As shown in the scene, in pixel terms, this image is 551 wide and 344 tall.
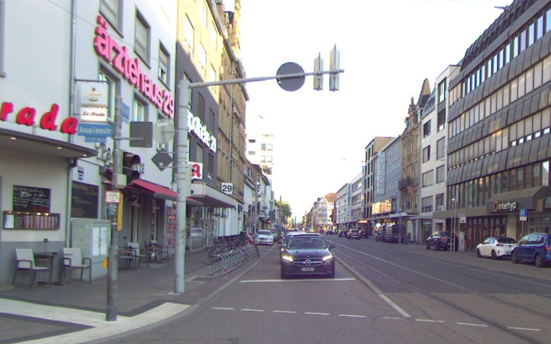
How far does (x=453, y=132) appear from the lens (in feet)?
167

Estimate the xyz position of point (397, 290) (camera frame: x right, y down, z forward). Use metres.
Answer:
(3.08, 2.88, 11.84)

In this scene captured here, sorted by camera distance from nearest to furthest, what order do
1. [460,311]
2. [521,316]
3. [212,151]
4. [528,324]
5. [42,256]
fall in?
[528,324], [521,316], [460,311], [42,256], [212,151]

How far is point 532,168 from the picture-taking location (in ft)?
109

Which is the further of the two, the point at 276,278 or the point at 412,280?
the point at 276,278

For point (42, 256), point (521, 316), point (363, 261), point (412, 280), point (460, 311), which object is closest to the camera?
point (521, 316)

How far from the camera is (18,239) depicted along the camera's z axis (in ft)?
41.0

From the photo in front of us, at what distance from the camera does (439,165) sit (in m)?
55.6

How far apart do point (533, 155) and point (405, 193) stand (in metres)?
40.4

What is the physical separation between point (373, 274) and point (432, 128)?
155 feet

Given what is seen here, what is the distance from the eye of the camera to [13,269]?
40.2 feet

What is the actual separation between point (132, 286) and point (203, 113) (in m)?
22.0

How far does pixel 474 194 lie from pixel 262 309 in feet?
128

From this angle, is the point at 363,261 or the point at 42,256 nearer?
the point at 42,256

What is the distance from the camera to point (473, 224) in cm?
4407

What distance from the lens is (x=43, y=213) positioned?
13096 mm

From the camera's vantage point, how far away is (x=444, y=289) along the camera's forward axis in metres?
12.1

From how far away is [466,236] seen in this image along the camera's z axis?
45985 millimetres

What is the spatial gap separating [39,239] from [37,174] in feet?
5.21

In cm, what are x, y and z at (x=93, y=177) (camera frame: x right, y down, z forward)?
(-558, 22, 1591)

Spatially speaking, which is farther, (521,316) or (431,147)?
(431,147)

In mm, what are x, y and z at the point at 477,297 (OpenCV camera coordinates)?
(4699, 2798, 10707)

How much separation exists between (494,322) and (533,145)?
29.3 m
